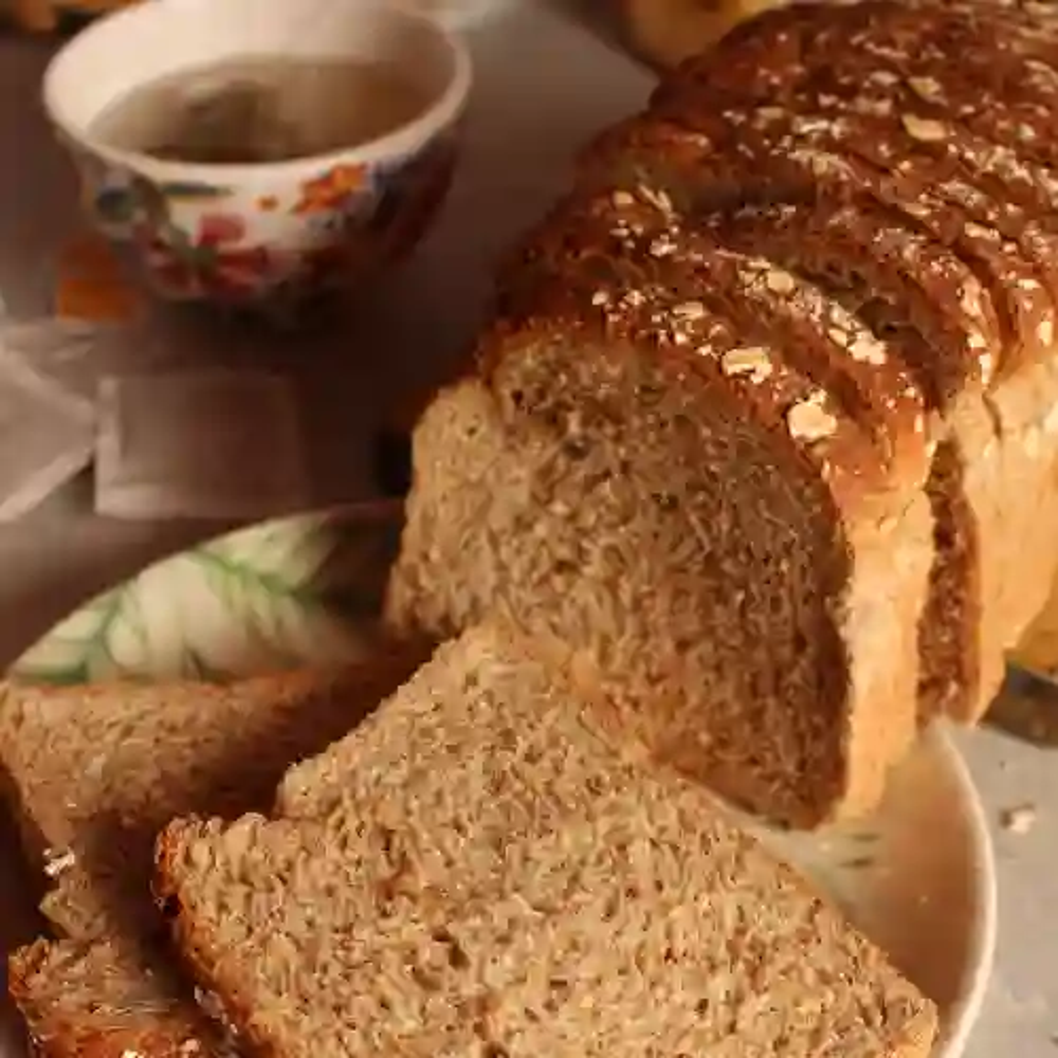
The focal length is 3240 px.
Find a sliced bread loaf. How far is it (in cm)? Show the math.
Pixel: (684, 532)
Opposite edges: (489, 337), (900, 756)
Span in the image = √((900 − 489)² + (756 − 337)²) = 587 px
True span ≈ 12.0 cm
Depth = focal length × true span ÷ span in the image = 3240 × 12.0 ÷ 587 = 66.2 cm
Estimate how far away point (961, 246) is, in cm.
65.0
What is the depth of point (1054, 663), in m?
0.69
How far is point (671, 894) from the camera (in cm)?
63.3
